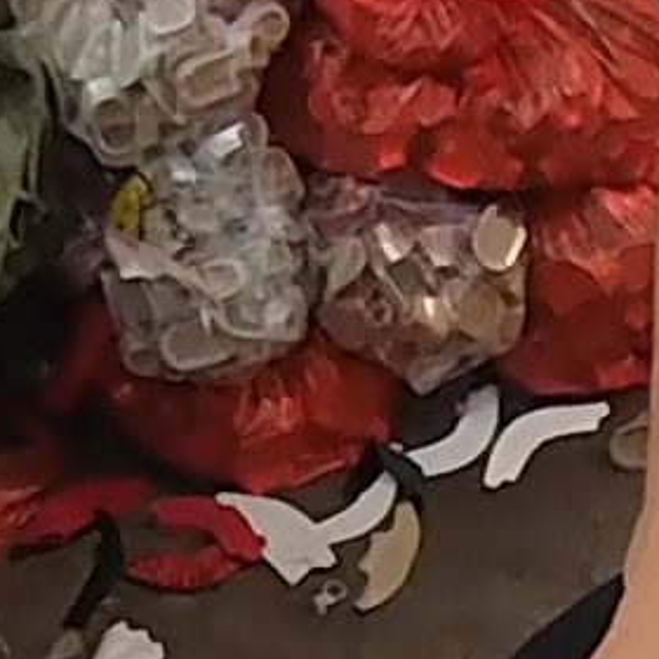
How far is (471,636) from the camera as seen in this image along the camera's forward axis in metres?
1.097

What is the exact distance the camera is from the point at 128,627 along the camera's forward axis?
110.0 centimetres

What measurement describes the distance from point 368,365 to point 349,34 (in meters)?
0.290

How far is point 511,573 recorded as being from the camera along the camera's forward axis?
44.56 inches

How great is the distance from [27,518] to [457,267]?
44.0cm

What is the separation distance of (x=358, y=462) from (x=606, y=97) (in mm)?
397

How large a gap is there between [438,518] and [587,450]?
0.152 metres

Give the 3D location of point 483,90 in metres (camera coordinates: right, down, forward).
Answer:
(0.129, -0.199, 1.090)

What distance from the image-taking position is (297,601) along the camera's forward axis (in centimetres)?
112.9

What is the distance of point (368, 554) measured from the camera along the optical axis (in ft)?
3.776

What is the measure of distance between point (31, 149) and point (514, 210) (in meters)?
0.408

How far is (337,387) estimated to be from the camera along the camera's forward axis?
1177mm

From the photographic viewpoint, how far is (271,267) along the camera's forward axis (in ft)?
3.710

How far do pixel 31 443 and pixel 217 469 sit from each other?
16.7 cm

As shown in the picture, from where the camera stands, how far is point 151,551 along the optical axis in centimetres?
117.1

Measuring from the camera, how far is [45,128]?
3.638 ft

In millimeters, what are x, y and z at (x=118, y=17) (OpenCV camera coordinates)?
(-172, -256, 1092)

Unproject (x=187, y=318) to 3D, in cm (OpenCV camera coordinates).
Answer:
(-11.6, -0.9, 110.5)
